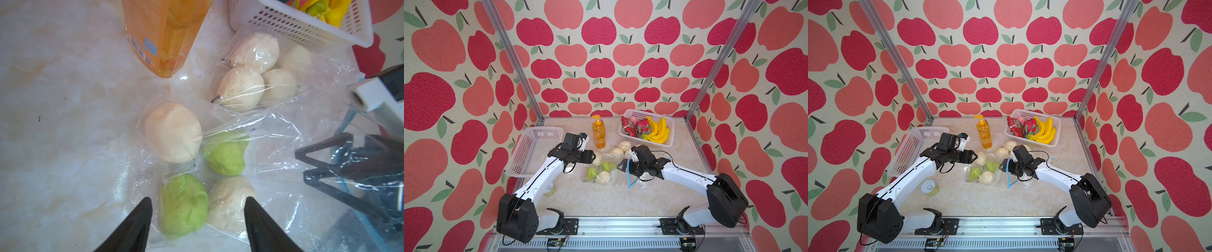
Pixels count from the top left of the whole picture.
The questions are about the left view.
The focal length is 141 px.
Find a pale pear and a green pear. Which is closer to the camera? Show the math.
Pale pear: at (229, 200), depth ≈ 19.1 cm
Green pear: at (184, 204), depth ≈ 16.9 cm
Depths: 16.9 < 19.1
Closer: green pear
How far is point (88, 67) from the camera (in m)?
0.208
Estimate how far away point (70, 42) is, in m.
0.203
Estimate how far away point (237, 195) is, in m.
0.192
